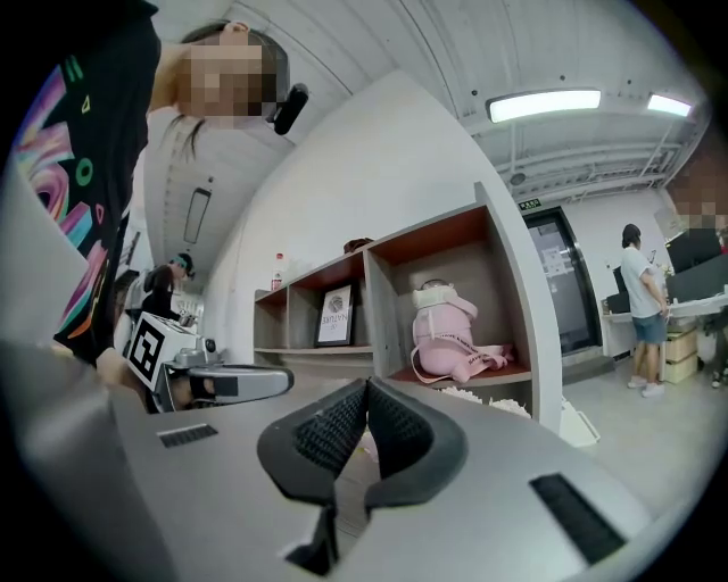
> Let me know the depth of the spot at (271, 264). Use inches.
34.6
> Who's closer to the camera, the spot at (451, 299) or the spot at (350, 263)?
spot at (451, 299)
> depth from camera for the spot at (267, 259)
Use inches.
36.0
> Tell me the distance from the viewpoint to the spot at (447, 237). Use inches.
14.3
